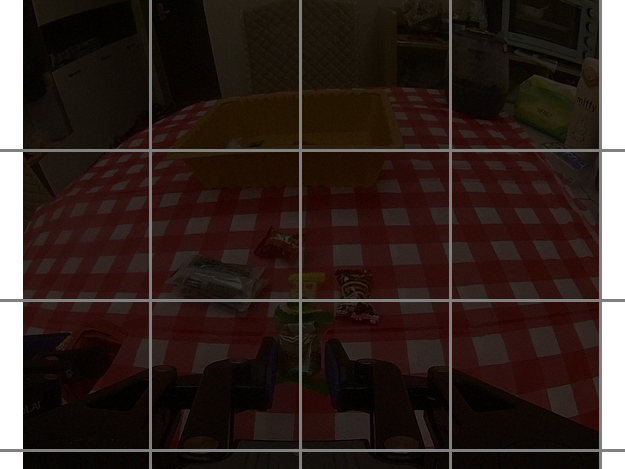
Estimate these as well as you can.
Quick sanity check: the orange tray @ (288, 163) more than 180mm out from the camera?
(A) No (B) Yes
(B) Yes
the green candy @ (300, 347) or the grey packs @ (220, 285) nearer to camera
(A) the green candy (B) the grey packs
(A) the green candy
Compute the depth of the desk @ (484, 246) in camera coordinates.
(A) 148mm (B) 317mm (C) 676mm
(B) 317mm
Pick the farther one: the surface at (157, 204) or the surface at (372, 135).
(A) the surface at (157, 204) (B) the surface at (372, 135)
(B) the surface at (372, 135)
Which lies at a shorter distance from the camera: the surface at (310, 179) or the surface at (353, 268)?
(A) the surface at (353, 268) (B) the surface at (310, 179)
(A) the surface at (353, 268)
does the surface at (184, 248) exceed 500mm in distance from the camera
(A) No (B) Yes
(A) No
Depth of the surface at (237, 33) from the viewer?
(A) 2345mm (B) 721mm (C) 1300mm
(C) 1300mm
